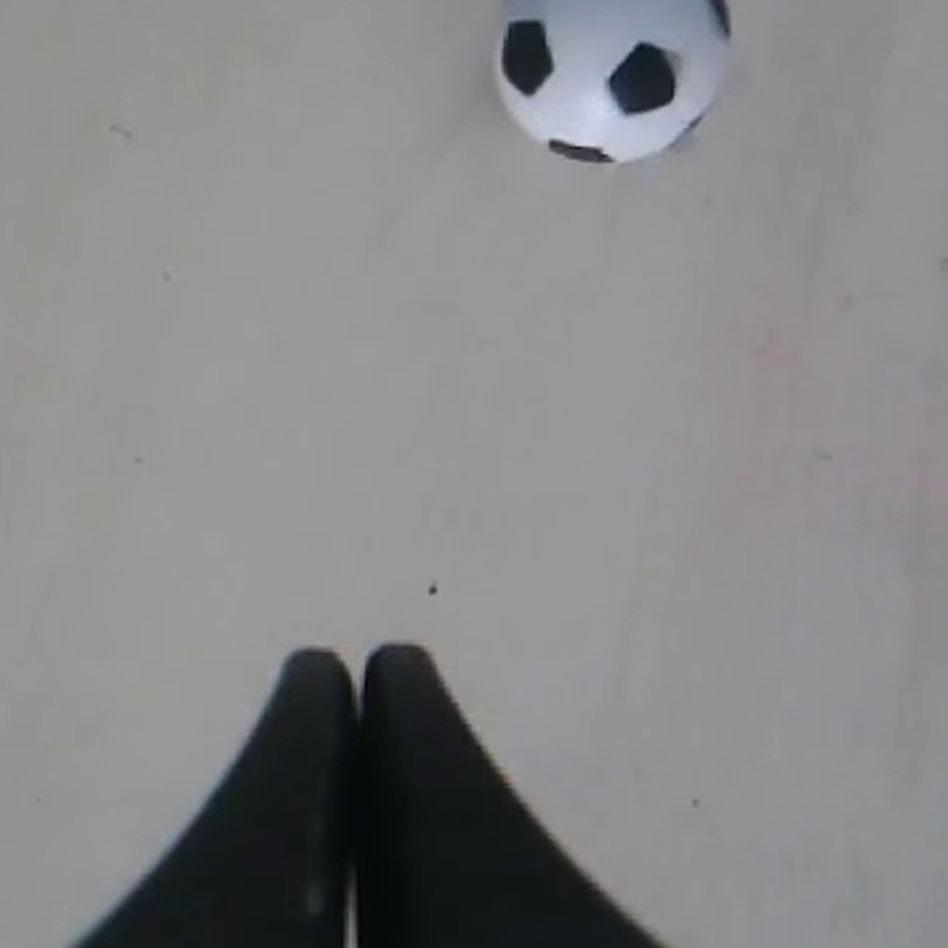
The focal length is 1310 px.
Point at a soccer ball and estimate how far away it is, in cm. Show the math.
Position in the image: (619, 38)
Endpoints: (493, 42), (730, 42)
Span in pixels = 730 − 493 = 237 px
Physical span ≈ 3.4 cm
Depth = focal length × physical span ÷ span in pixels = 1310 × 3.4 ÷ 237 = 18.8 cm
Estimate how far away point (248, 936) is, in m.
0.072
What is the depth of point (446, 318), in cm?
22.0
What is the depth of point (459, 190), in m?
0.218
